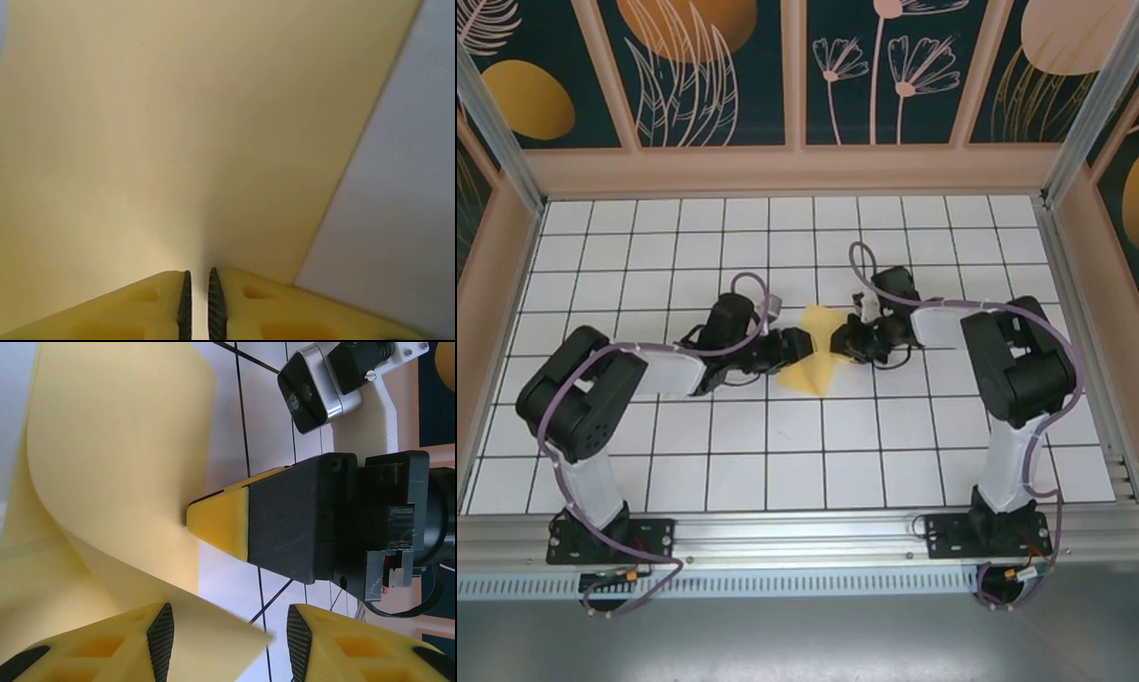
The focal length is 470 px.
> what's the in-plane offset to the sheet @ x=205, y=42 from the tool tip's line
Right: 0.00 m, up: 0.05 m.
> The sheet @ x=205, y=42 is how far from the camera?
0.08 m.
